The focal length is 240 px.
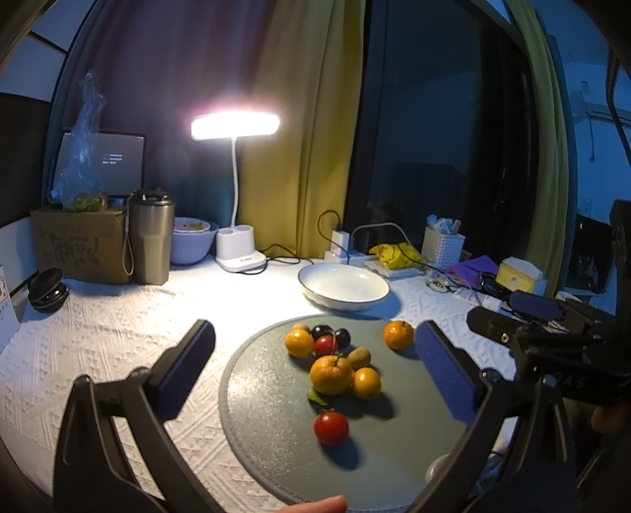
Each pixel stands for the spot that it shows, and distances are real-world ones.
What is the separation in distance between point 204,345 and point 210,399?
0.15 metres

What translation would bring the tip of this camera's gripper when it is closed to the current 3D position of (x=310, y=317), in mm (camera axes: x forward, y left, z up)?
(237, 6, -62)

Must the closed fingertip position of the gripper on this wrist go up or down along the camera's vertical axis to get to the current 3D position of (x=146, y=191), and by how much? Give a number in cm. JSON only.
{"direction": "up", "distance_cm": 14.2}

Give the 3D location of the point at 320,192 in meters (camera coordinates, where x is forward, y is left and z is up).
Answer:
(0.584, -0.015, 0.155)

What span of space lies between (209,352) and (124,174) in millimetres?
531

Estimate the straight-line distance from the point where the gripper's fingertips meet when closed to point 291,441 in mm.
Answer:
132

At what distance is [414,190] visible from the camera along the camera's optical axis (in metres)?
0.78

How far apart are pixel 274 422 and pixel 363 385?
0.09m

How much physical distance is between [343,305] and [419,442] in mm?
244

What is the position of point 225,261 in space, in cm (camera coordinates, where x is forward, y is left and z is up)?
(51.6, 19.7, -1.3)

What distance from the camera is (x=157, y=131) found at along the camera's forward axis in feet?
1.43

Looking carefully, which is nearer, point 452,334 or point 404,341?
point 404,341

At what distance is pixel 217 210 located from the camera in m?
0.52

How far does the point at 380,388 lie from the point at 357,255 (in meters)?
0.45

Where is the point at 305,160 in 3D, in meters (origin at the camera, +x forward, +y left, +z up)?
(0.545, 0.020, 0.225)

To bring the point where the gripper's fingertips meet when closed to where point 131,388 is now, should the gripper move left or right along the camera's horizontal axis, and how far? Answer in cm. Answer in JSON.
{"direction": "left", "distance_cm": 5.8}

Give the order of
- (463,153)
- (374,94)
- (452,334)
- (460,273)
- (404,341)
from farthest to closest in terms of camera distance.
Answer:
(463,153)
(374,94)
(460,273)
(452,334)
(404,341)

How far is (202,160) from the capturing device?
0.51 m

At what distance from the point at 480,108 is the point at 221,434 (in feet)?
4.65

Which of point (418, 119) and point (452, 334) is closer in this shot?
point (452, 334)

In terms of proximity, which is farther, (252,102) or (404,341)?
(252,102)

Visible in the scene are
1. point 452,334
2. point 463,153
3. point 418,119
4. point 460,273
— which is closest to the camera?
point 452,334

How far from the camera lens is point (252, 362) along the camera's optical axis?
0.26 m

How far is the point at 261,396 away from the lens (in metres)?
0.21

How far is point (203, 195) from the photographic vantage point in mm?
533

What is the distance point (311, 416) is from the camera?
7.63 inches

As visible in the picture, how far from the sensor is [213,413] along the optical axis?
176 millimetres
